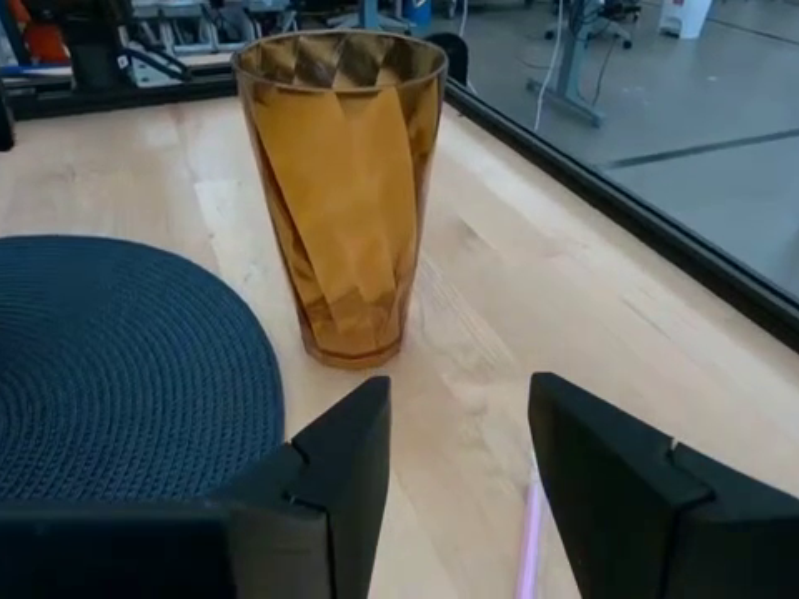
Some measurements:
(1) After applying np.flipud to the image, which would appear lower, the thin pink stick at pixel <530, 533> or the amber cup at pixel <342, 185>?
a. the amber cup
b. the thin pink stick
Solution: a
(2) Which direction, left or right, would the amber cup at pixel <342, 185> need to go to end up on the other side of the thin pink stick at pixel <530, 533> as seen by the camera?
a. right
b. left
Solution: a
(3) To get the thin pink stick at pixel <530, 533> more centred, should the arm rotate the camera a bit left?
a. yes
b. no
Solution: b
